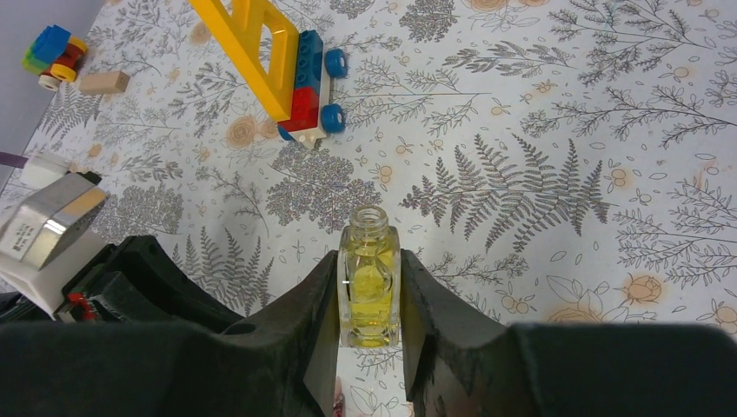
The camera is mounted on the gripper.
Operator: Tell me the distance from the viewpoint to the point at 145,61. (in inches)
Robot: 20.0
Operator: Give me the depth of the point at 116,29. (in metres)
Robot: 0.555
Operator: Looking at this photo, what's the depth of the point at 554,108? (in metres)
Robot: 0.305
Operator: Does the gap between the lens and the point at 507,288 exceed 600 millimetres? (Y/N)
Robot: N
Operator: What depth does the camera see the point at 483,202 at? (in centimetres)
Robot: 30.2
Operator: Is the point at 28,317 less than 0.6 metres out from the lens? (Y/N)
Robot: Y
